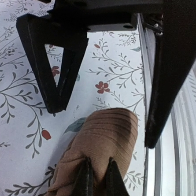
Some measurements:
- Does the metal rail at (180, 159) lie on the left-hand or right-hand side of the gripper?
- right
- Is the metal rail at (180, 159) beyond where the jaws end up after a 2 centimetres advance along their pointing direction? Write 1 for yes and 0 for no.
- 1
